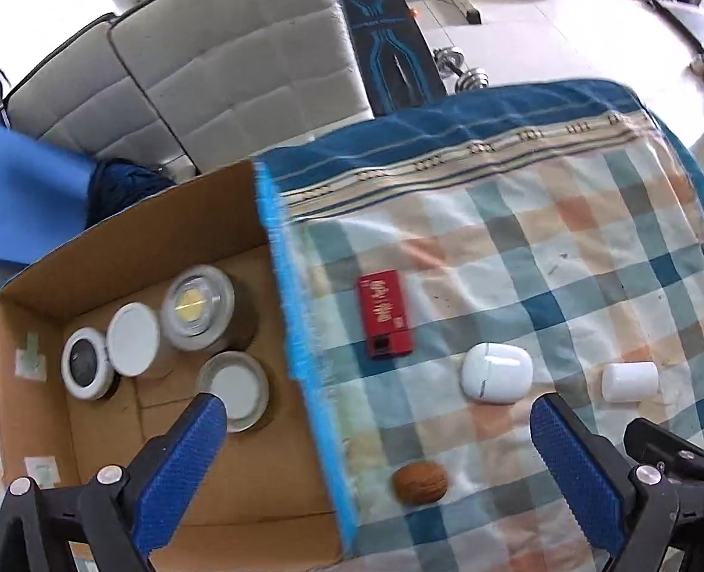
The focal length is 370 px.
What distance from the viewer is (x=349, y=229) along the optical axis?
1.048 feet

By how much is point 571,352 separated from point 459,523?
0.539 feet

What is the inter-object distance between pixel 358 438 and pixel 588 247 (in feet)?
0.833

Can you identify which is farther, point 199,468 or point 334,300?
point 334,300

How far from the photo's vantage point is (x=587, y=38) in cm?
124.9

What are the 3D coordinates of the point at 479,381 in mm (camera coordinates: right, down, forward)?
(94, 71, 258)

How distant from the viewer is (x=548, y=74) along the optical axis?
3.951ft

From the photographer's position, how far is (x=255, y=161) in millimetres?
232

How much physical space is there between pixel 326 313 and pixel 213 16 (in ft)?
1.805

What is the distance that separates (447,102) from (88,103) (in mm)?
771

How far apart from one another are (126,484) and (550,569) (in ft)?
1.043

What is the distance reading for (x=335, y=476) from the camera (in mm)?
175

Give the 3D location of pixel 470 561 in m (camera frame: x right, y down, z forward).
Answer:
(0.090, 0.221, 0.226)

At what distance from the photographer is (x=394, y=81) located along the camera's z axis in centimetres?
115.5

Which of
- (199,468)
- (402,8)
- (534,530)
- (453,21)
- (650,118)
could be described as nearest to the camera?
(199,468)

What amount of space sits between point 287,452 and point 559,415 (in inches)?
9.36

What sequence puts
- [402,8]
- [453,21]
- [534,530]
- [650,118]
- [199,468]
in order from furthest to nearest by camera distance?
[453,21] > [402,8] > [650,118] > [534,530] > [199,468]

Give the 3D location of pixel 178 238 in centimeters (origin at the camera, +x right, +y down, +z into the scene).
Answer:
(-14.7, -4.0, 28.8)

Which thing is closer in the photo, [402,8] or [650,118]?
[650,118]

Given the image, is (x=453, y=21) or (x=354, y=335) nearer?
(x=354, y=335)

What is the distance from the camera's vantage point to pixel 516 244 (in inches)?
11.48

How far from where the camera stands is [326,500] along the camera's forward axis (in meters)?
0.258

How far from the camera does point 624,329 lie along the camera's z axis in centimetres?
25.4
